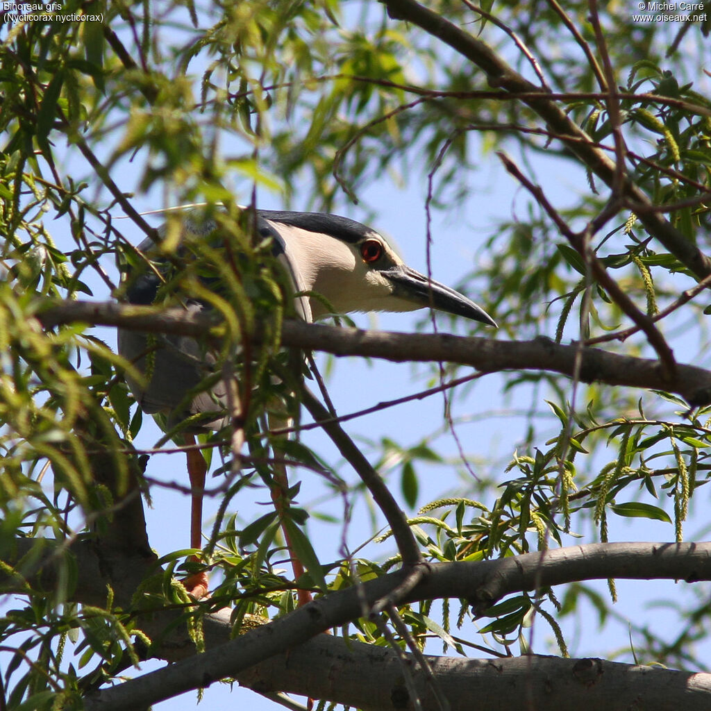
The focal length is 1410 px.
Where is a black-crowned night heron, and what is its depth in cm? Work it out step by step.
Pixel: (308, 269)
Endpoints: (132, 389), (391, 246)
Size in the image = √((391 − 132)² + (389 − 246)²) = 296 px
True size ≈ 18.0 cm
Depth = focal length × true size / size in the image = 1410 × 18.0 / 296 = 85.7 cm
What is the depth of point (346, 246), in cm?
89.6
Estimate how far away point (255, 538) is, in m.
0.53
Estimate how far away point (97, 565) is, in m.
0.63
